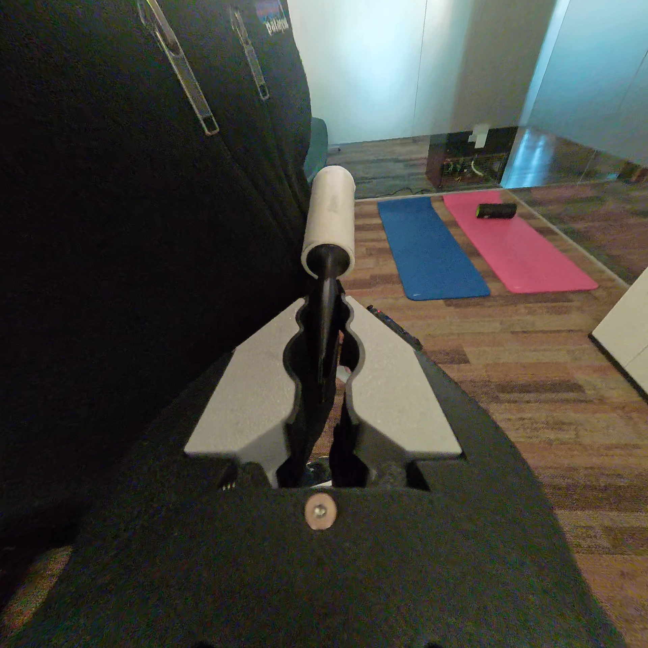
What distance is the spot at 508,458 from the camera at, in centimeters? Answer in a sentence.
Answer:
The distance between the lens and the spot at 508,458 is 6.2 cm.
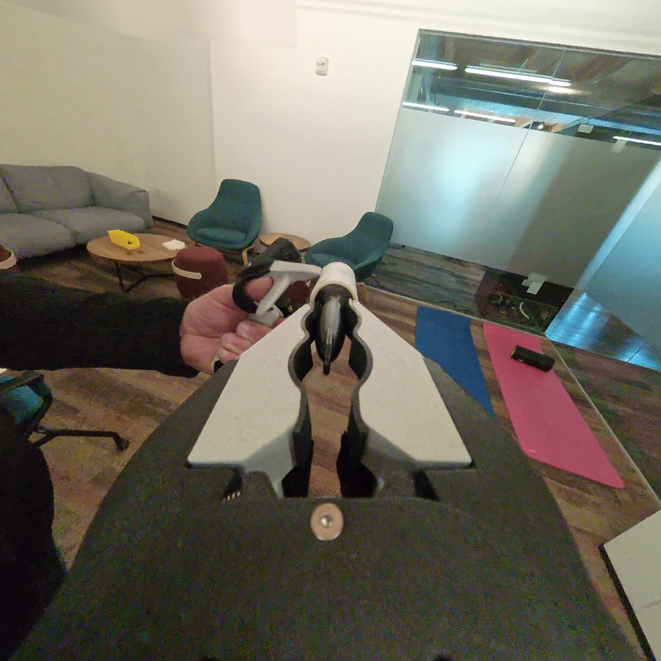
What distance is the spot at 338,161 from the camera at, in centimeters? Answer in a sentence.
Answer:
The distance between the lens and the spot at 338,161 is 305.0 cm.
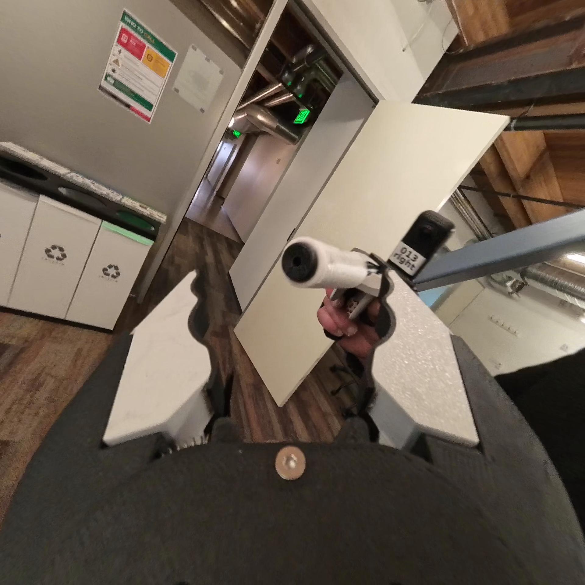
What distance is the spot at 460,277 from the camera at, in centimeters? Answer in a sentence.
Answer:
The distance between the lens and the spot at 460,277 is 144.0 cm.
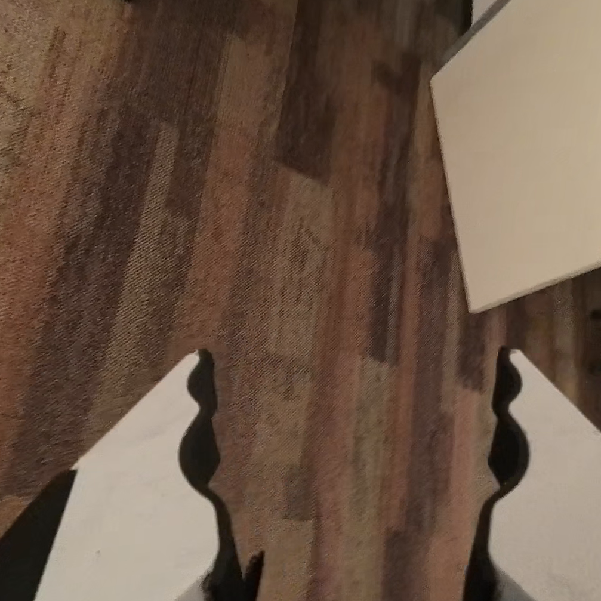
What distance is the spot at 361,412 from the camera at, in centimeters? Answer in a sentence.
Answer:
The distance between the lens and the spot at 361,412 is 137.9 cm.
